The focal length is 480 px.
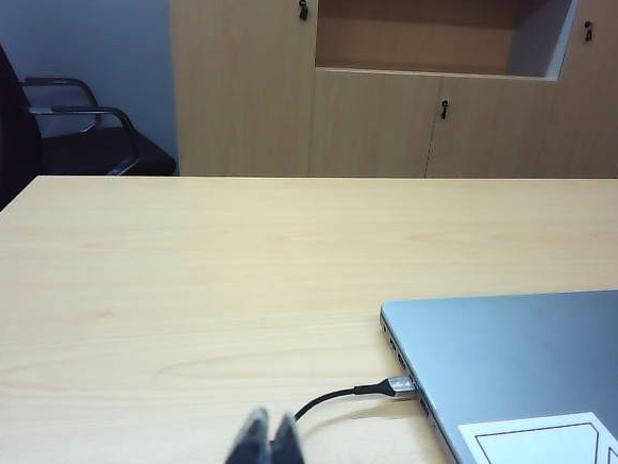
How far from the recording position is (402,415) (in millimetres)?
312

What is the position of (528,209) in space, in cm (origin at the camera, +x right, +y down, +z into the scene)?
(30.6, -3.2, 67.3)

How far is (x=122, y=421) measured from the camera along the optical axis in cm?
29.7

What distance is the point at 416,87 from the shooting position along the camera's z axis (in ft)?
6.302

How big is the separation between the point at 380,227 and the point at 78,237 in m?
0.337

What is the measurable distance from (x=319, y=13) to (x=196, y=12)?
67.5 cm

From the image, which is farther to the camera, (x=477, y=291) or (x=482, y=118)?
(x=482, y=118)

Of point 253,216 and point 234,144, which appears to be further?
point 234,144

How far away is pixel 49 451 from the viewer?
0.901 feet

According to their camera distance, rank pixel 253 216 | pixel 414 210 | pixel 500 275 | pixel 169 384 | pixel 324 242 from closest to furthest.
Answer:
pixel 169 384 < pixel 500 275 < pixel 324 242 < pixel 253 216 < pixel 414 210

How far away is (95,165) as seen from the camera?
1782 mm

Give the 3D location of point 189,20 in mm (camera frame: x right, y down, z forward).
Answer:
(-409, -726, 1692)

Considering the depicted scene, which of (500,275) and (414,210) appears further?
(414,210)

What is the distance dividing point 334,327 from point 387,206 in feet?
0.954

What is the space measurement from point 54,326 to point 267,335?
0.540 feet

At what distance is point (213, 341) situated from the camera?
372 millimetres

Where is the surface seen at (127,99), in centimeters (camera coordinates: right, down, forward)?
(-82.0, -59.7, 221.8)

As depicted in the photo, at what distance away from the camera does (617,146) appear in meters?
2.185

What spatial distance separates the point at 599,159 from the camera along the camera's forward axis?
2.197m

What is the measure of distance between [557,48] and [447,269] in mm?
1930

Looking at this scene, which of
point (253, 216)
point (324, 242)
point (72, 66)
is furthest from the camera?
point (72, 66)

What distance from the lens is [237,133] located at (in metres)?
1.883

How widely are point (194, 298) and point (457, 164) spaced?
1860 mm
